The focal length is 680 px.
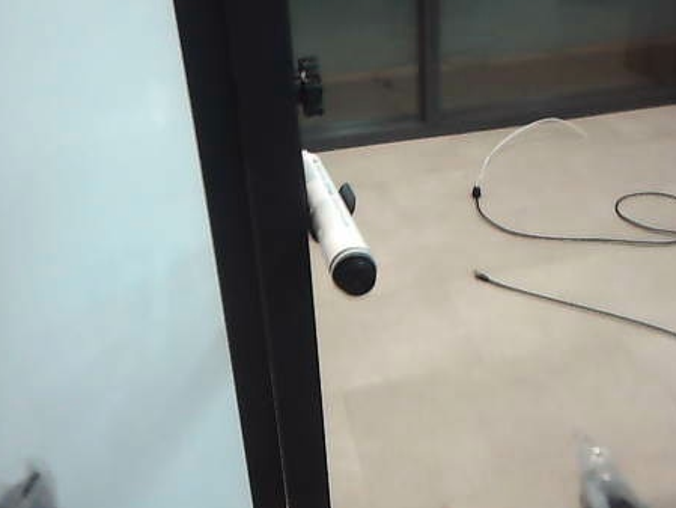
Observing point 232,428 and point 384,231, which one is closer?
point 232,428

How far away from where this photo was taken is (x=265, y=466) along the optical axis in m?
0.334

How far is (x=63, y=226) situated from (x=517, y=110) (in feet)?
8.007

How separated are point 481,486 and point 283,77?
108.7cm

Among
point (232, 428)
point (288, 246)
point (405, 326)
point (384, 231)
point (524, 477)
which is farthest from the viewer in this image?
point (384, 231)

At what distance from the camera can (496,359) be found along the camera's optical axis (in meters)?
1.455

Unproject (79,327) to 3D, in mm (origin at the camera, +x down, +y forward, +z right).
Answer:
(29, 280, -102)

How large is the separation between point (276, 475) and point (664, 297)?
4.892 ft

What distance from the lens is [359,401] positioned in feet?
4.527

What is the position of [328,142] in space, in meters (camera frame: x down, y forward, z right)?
(-0.402, 2.453, -0.033)

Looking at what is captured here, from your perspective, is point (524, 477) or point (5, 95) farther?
point (524, 477)

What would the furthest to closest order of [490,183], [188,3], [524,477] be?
[490,183], [524,477], [188,3]

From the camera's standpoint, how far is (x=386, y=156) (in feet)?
7.881

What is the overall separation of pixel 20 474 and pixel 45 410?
3.6 centimetres

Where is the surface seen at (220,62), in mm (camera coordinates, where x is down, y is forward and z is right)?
(-65, 232, -40)

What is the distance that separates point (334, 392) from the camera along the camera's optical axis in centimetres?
140.6

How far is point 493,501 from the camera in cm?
115.5

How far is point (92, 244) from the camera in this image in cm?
26.4

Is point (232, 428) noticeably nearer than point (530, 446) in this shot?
Yes

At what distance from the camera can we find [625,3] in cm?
235.7

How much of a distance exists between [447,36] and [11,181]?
2.255m

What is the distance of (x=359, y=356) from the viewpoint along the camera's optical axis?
1493 millimetres

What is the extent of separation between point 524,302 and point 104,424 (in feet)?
4.660
